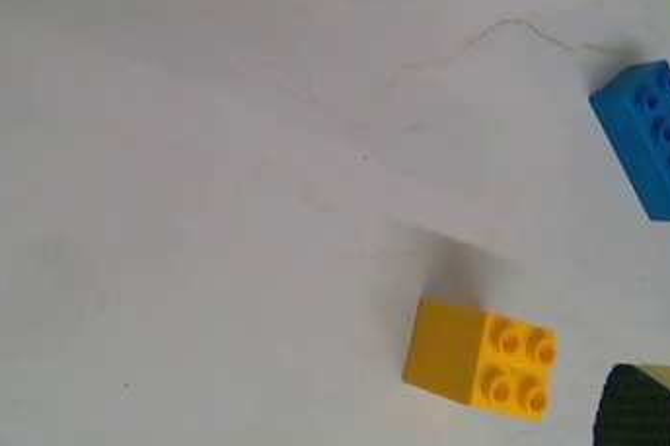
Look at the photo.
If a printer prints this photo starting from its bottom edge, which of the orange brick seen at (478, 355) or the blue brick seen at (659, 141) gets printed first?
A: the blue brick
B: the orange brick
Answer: B
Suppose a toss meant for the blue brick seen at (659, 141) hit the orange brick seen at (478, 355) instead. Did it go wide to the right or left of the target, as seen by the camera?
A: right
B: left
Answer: B
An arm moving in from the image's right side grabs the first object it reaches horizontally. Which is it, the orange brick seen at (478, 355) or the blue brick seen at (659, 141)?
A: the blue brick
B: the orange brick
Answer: A
